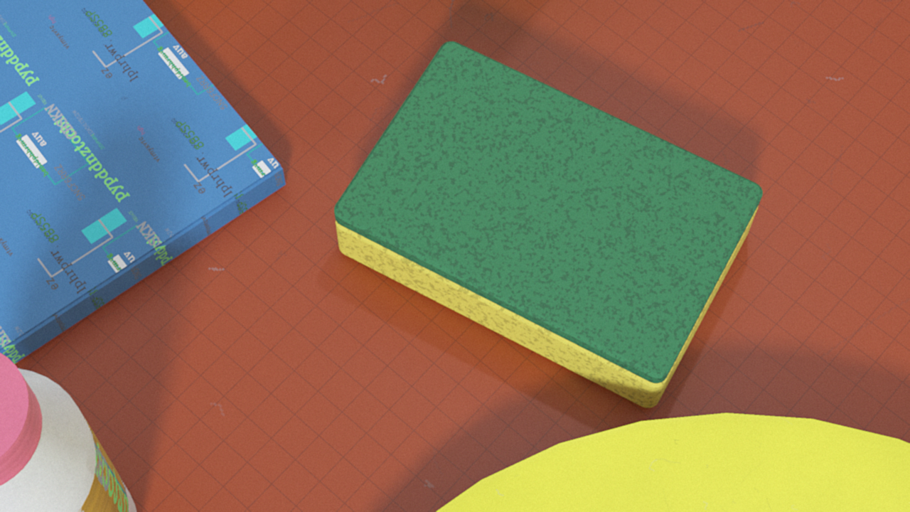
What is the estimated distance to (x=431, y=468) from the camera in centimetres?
43.4

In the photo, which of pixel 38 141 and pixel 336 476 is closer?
pixel 336 476

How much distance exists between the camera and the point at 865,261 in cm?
46.2

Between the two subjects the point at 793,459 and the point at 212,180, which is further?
the point at 212,180

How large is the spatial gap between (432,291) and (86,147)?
0.369ft

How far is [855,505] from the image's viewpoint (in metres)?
0.411

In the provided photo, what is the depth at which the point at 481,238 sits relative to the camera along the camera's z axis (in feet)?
1.430

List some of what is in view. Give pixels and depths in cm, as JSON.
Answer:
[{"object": "sponge", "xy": [547, 221], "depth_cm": 43.8}]

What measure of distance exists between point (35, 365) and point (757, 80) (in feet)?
0.769

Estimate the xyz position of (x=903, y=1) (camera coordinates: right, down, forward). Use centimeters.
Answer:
(14.4, -8.2, 50.2)

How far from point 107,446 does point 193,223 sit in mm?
68

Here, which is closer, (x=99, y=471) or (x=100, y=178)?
(x=99, y=471)

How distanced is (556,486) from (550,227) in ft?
0.242

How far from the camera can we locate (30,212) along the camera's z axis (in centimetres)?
45.5

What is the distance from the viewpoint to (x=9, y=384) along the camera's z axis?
0.340 meters

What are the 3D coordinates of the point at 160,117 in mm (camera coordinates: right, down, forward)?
(-88, -41, 470)

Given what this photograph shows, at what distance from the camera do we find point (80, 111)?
0.471 meters

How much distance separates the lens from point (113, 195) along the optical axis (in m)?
0.458
